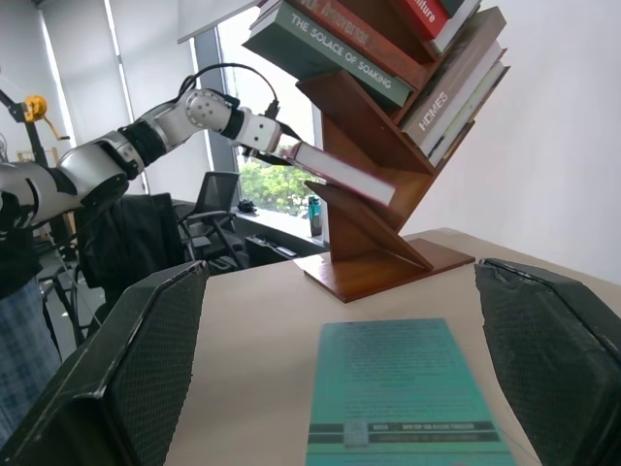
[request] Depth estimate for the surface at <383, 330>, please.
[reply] 49.9 centimeters.
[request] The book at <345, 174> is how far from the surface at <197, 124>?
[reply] 21.8 centimeters.
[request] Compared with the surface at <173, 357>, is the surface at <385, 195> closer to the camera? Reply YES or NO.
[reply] NO.
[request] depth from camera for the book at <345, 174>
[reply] 56.0 centimeters.
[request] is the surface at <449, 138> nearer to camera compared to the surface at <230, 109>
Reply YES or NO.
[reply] NO.
